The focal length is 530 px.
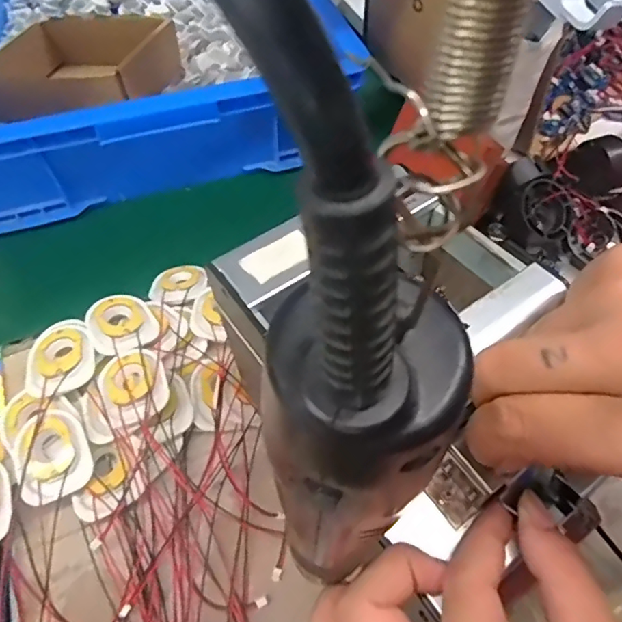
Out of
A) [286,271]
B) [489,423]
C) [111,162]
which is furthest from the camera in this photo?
[111,162]

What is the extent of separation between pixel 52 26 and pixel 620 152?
1.984ft

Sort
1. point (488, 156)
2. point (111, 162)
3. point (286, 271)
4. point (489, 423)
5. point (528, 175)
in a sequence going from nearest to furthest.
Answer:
point (489, 423) < point (286, 271) < point (488, 156) < point (528, 175) < point (111, 162)

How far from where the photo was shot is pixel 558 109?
0.53 meters

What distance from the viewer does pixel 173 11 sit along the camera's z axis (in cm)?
69.9

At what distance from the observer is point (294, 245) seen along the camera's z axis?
261 mm

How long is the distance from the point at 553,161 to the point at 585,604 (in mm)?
406

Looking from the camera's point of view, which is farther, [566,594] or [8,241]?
[8,241]

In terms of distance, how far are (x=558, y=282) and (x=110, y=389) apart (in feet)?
0.98

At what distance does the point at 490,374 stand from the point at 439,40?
0.42 metres

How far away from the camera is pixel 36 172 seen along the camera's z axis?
0.48 m

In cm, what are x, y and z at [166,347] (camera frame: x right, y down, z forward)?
(-11.1, 2.6, 40.7)

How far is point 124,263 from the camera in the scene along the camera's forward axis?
56.2 centimetres

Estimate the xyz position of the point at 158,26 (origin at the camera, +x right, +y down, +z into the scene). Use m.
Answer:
(-0.160, -0.300, 0.532)

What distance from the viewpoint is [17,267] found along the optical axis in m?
0.51

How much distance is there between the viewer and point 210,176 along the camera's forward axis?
56.9cm

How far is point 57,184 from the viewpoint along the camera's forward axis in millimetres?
500

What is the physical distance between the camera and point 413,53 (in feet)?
1.75

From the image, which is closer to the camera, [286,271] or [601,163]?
[286,271]

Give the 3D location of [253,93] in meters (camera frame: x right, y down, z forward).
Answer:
(-0.053, -0.202, 0.474)

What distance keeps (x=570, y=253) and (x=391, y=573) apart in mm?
355

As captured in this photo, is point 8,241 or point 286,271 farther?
point 8,241

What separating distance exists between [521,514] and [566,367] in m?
0.08
